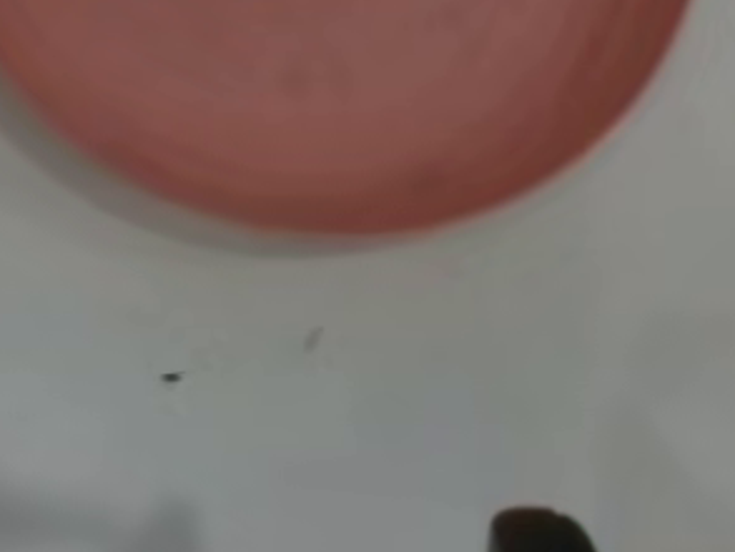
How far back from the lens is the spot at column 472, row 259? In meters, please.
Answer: It's roughly 0.382 m from the lens.
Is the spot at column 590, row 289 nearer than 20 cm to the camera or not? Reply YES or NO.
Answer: NO
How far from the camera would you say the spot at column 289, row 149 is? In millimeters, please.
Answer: The camera is 370 mm from the spot at column 289, row 149.
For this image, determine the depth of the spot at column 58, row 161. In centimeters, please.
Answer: 35.1 cm, roughly.
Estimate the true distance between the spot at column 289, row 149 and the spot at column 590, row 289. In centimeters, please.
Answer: approx 8.5 cm
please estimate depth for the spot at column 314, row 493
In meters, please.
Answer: Estimated at 0.360 m.
